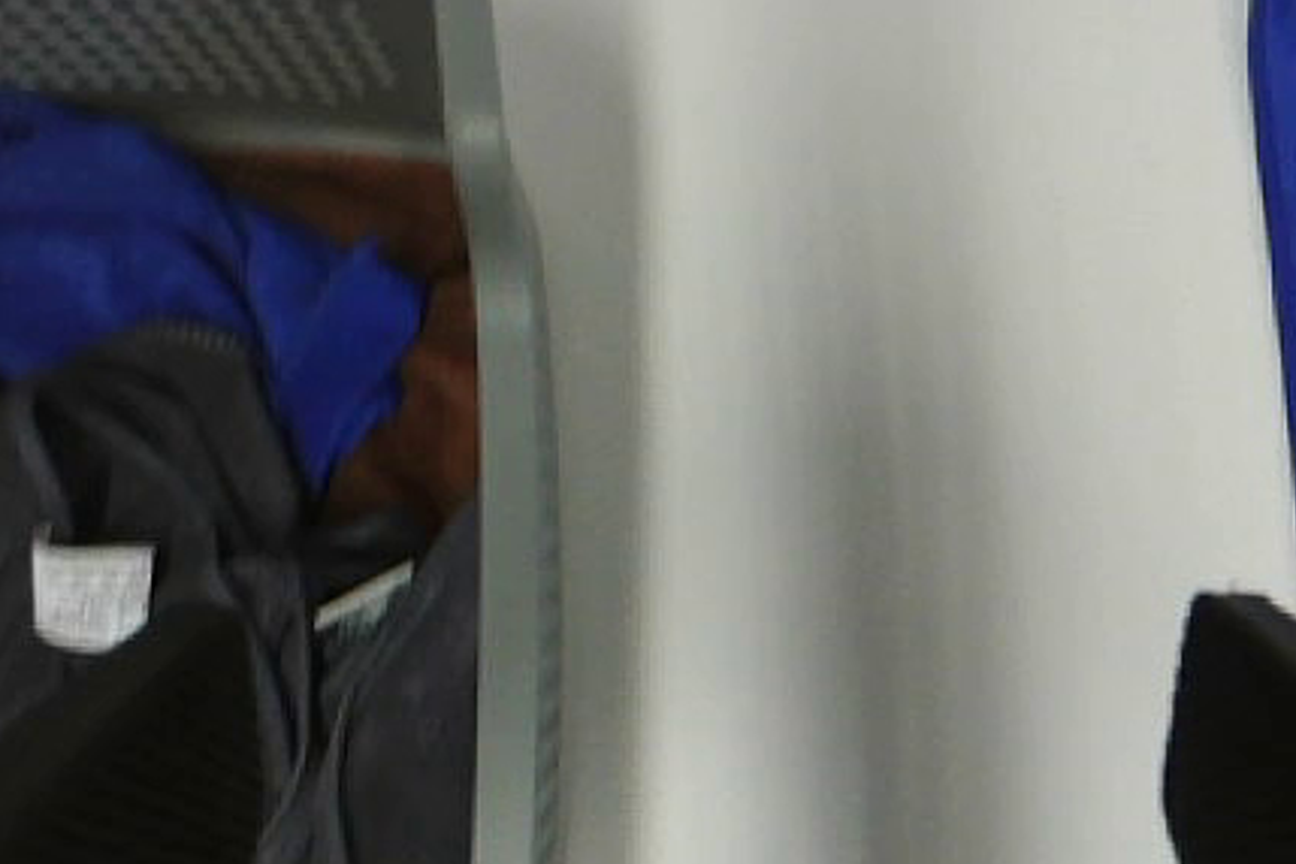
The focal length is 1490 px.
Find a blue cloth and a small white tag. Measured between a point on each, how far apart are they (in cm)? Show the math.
Blue cloth: pixel (7, 228), depth: about 35.4 cm
Small white tag: pixel (357, 608), depth: about 35.2 cm
Gap across the image: about 12.2 cm
Depth gap = 35.4 - 35.2 = 0.2 cm
Total distance = sqrt(gap across the image^2 + depth gap^2) = sqrt(12.2^2 + 0.2^2) = 12.2 cm
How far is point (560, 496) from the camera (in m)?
0.420
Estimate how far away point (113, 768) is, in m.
0.093
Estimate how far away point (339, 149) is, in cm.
40.0
